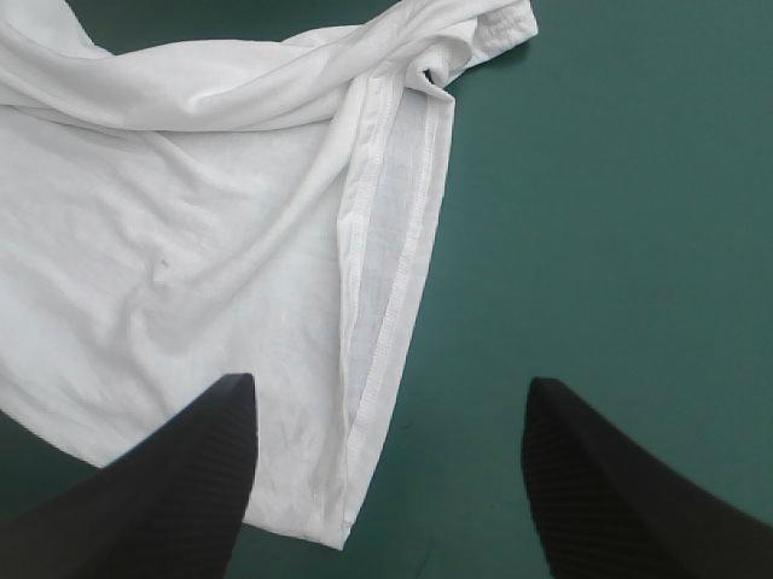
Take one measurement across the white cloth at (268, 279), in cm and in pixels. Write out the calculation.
True size ≈ 28.7 cm
Edges: (268, 42), (268, 528)
Size in the image = 528 − 42 = 486 px
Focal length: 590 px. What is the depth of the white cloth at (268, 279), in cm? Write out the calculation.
Depth = focal length × true size / size in the image = 590 × 28.7 / 486 = 34.8 cm
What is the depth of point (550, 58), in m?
0.40
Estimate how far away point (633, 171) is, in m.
0.38
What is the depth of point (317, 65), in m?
0.38
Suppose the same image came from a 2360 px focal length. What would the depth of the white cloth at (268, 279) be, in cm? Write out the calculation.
Depth = focal length × true size / size in the image = 2360 × 28.7 / 486 = 139.4 cm
